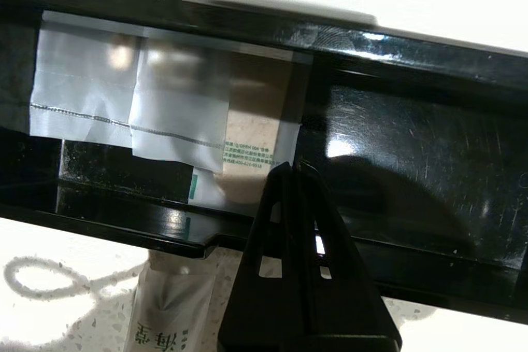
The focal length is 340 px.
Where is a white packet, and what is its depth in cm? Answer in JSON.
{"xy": [84, 86], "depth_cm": 14.3}
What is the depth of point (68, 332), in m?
0.17
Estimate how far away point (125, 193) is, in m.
0.15
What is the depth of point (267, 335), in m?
0.07
